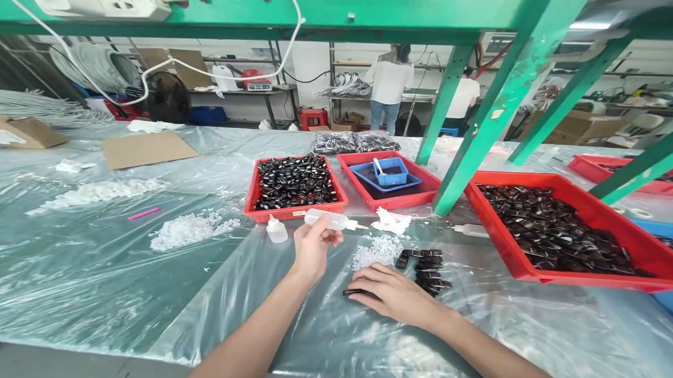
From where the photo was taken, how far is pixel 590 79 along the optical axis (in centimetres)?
51.6

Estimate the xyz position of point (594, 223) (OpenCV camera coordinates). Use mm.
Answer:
(557, 98, 386)

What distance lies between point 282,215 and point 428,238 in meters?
0.373

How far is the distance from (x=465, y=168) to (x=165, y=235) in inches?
27.32

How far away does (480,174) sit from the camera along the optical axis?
0.577 metres

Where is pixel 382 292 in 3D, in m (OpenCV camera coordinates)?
(0.067, 0.201, 0.272)

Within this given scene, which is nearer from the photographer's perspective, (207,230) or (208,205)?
(207,230)

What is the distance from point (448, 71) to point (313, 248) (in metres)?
0.687

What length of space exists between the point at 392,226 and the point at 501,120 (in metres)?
0.334

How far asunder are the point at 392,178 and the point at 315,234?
0.413 metres

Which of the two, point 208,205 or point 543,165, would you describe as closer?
point 208,205

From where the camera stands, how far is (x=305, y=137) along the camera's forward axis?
1.151 m

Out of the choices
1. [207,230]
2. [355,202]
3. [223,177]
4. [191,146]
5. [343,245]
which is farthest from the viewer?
[191,146]

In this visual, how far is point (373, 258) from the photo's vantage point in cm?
39.8

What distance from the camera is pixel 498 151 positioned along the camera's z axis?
33.28 inches

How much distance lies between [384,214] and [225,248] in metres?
0.370

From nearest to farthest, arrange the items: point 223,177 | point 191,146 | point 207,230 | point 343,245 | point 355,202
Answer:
point 343,245, point 207,230, point 355,202, point 223,177, point 191,146

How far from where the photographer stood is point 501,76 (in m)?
0.293

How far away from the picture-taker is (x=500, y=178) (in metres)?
0.557

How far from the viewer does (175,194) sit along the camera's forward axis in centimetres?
66.4

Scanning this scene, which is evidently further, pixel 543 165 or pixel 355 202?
pixel 543 165

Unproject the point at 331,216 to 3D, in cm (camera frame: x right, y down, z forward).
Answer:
(-0.7, 5.9, 31.8)

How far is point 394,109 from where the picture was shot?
2.473m
